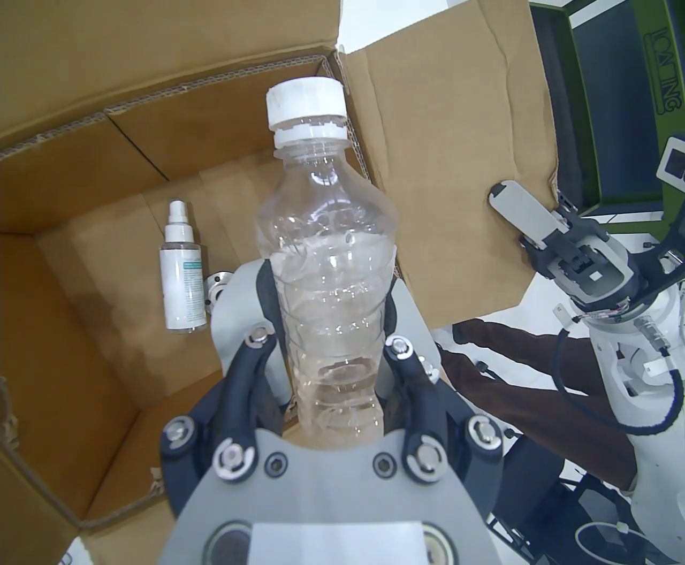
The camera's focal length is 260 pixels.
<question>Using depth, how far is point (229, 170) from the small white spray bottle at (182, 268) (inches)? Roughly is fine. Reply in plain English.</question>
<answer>About 5 inches apart.</answer>
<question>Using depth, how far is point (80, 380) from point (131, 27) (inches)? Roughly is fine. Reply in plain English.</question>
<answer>About 11 inches apart.</answer>
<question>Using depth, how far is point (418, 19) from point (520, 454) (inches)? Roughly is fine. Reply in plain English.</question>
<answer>About 56 inches apart.</answer>
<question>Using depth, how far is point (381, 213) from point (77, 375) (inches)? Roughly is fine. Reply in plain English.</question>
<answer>About 12 inches apart.</answer>
